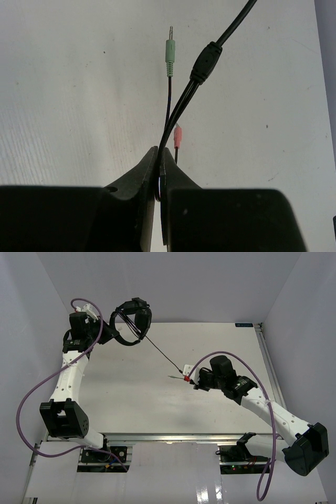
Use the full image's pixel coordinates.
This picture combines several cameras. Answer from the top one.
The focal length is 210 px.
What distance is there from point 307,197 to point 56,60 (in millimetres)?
575

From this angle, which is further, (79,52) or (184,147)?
(184,147)

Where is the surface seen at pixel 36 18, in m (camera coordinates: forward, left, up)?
(0.264, 0.170, 0.144)

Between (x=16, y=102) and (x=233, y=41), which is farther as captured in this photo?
(x=233, y=41)

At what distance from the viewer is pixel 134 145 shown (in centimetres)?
31.4

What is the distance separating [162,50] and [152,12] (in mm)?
61

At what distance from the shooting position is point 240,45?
0.397m

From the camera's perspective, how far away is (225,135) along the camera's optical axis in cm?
38.2

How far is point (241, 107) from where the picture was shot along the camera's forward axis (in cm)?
39.7

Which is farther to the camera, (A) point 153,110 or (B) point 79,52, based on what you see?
(A) point 153,110

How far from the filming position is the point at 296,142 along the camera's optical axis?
46.0 cm

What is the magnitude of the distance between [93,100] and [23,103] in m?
0.084

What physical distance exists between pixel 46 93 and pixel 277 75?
0.434m

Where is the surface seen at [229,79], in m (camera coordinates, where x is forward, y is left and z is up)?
(0.386, -0.116, 0.093)

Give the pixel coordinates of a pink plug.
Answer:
[177,137]

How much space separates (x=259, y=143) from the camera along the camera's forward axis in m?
0.416

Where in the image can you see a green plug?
[168,52]

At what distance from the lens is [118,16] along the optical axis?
1.002 feet

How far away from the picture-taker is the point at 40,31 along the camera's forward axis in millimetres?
265
